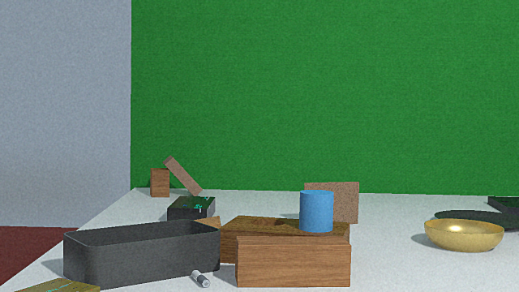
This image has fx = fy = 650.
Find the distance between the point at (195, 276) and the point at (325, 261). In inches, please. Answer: 6.3 inches
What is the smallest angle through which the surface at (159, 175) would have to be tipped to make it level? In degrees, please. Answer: 90°
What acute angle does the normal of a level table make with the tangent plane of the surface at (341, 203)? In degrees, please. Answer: 0°
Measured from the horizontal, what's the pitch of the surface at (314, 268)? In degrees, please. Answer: 90°
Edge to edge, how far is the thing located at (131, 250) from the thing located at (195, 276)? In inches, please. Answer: 0.5 inches
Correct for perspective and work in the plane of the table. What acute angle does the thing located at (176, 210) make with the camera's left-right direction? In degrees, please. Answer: 88°
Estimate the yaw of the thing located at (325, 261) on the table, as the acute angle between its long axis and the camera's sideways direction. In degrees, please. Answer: 5°
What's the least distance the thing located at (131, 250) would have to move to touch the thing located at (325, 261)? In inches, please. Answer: 1.4 inches
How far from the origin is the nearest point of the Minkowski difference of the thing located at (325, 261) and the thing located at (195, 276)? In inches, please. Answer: 1.3 inches
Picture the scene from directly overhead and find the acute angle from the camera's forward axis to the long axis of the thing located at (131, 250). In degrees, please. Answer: 53°
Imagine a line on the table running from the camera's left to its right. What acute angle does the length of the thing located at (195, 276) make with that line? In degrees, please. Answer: 68°
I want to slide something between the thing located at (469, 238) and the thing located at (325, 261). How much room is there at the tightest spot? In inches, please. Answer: 8.8 inches
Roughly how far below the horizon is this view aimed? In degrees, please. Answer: 5°
